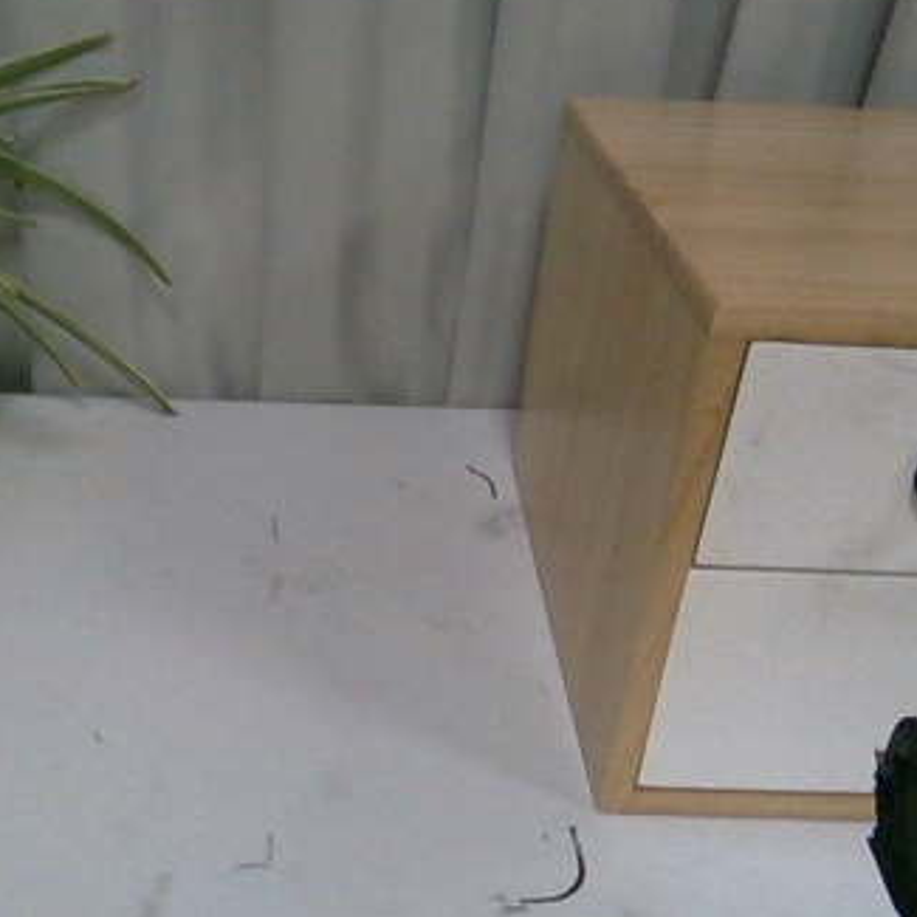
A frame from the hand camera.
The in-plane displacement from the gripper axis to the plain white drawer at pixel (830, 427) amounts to 14.8 centimetres to the right and 8.7 centimetres down.
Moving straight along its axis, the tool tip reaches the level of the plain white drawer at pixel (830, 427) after 21.9 centimetres.
